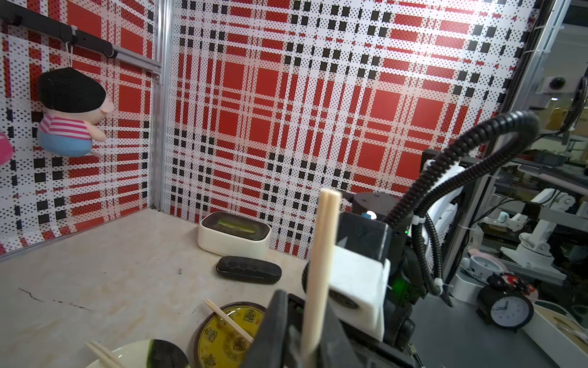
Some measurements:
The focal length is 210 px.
Find out if the surface at <222, 170> is farther than 300 millimetres from the camera
Options: No | Yes

Yes

the depth at the surface at <341, 340>?
Options: 126 millimetres | 252 millimetres | 63 millimetres | 31 millimetres

63 millimetres

What is the distance between the camera and the surface at <445, 110>?
Options: 843 millimetres | 373 millimetres | 561 millimetres | 1267 millimetres

561 millimetres

How far off is the surface at <131, 152> from whoever took this picture?
Options: 2281 millimetres | 1512 millimetres | 1003 millimetres | 665 millimetres

665 millimetres

